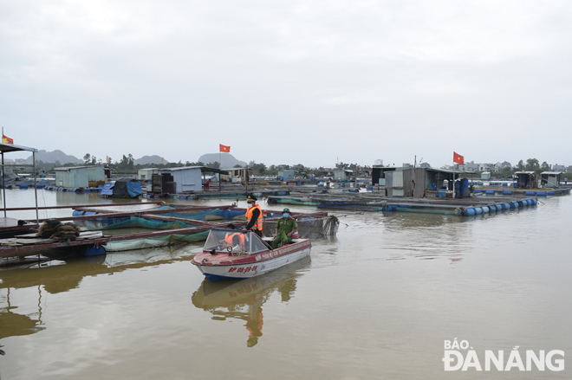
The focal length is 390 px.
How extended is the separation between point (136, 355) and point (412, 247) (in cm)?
1171

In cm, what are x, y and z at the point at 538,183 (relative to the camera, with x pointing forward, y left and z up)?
(5719, -3663, 88)

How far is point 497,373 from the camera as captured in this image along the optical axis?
592 centimetres

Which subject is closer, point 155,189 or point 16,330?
point 16,330

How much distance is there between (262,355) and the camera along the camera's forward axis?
643cm

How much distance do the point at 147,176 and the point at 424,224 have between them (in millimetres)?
44929

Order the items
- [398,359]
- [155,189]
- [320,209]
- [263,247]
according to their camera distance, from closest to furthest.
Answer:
[398,359]
[263,247]
[320,209]
[155,189]

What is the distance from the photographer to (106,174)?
60.5m

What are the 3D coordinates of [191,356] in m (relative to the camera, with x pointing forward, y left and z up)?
(6.35, 1.51, -2.68)

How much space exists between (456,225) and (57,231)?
19388 millimetres

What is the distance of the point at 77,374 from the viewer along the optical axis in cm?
576

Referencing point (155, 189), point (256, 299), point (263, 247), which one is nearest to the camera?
point (256, 299)

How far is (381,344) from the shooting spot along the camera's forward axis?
6.75 meters

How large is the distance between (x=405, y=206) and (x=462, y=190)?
10569 millimetres

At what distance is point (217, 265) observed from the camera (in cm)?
955

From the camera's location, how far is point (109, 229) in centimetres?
1906

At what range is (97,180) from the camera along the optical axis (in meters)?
49.0

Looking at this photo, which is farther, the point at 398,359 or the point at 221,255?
the point at 221,255

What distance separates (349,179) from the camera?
7719cm

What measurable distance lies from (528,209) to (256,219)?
29550 mm

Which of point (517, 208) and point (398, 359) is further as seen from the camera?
point (517, 208)

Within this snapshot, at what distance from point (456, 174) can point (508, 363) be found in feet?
105

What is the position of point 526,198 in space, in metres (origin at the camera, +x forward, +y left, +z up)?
(36.16, -22.05, -0.79)
